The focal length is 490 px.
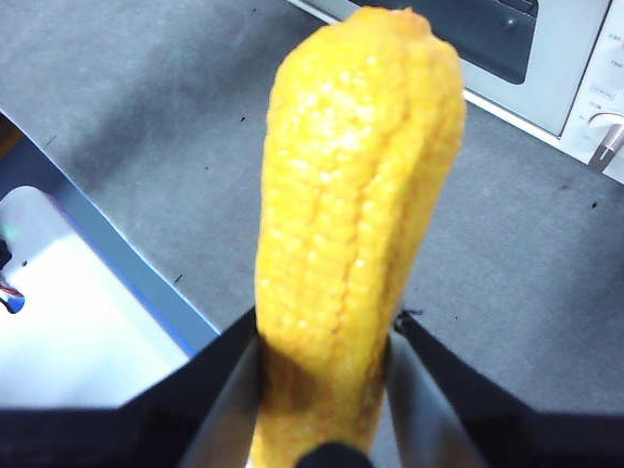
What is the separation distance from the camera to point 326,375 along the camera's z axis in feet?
0.344

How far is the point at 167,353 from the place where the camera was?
1.368 feet

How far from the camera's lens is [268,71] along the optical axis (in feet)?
1.558

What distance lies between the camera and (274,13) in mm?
494

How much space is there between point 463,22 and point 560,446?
1.018 feet

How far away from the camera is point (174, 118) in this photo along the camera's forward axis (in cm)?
48.8

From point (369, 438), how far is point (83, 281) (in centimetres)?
40.8

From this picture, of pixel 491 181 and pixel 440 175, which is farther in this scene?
pixel 491 181

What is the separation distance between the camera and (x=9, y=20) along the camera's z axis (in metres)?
0.605

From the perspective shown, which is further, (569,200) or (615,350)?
(569,200)

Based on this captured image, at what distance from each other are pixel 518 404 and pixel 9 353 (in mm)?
490

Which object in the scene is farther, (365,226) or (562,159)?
(562,159)

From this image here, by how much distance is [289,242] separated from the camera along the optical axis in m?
0.095

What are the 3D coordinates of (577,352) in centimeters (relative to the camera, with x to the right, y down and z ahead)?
(18.1, 8.1, 33.2)

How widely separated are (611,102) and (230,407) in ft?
0.909

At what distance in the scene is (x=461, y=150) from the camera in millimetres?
398

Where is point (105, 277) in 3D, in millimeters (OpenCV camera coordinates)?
(-189, 40, 457)

